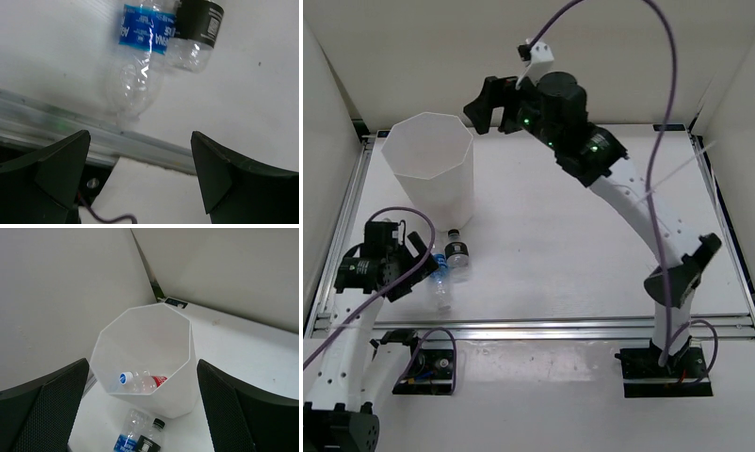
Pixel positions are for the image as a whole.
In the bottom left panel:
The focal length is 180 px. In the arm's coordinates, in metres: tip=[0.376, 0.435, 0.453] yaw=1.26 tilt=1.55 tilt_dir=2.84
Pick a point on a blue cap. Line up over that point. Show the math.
Blue cap: at (125, 378)
Spot straight below the gripper: (208, 446)
Error right in the picture ~ -0.150 m
Error up in the picture ~ 0.127 m
Picture right, in the arm's axes = (cos(yaw), sin(yaw)) = (cos(1.26), sin(1.26)) = (0.306, 0.952)
Picture up, in the arm's axes = (-sin(yaw), cos(yaw)) = (-0.952, 0.306)
Move = error right * picture right + error up * picture up = -0.150 * (0.306, 0.952) + 0.127 * (-0.952, 0.306) = (-0.167, -0.104) m
Goal = tip + move = (0.376, 0.435) + (-0.167, -0.104) = (0.209, 0.331) m
Length of the move = sqrt((-0.167)**2 + (-0.104)**2) = 0.197 m
Lined up to begin with (within 0.02 m)? 0.197 >= 0.02, so no
